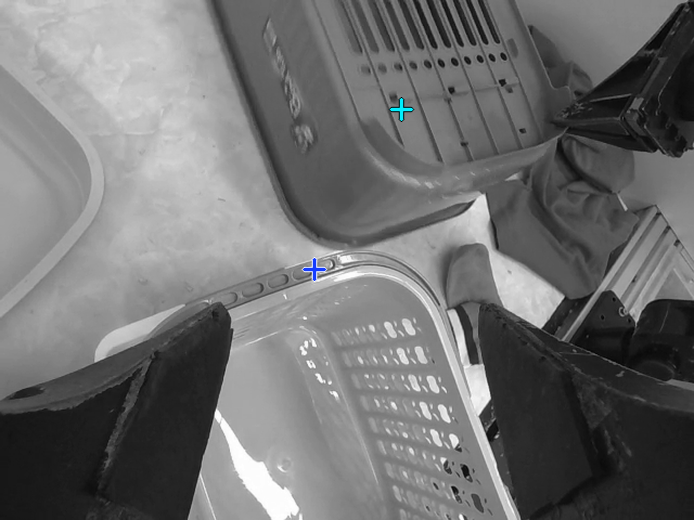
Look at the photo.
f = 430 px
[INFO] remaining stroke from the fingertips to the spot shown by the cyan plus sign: 23 cm
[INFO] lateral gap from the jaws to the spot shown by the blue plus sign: 2 cm left
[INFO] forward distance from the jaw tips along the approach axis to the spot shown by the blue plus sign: 7 cm
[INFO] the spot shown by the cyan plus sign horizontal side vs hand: right
